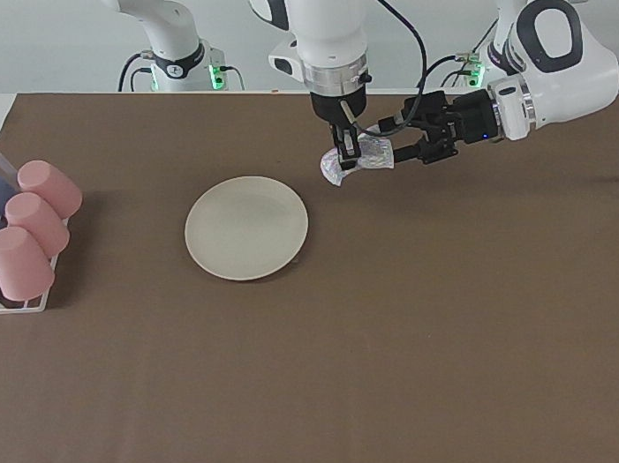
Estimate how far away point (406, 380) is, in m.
0.87
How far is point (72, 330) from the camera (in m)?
0.91
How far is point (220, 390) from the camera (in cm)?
85.8
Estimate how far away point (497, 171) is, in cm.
112.5
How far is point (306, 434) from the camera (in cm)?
82.1
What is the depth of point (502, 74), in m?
1.33
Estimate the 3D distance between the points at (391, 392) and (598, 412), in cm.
32.1
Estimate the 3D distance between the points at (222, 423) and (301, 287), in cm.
25.4
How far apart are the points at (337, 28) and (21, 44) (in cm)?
170.3
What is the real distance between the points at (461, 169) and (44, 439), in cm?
86.8
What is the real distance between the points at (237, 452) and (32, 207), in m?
0.50
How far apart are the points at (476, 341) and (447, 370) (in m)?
0.07
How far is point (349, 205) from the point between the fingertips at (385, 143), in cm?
25.7
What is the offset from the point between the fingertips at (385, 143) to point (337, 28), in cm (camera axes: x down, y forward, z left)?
-10.2, -24.2, 6.9
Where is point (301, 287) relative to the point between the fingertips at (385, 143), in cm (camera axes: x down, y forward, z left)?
24.5, 12.5, 14.1
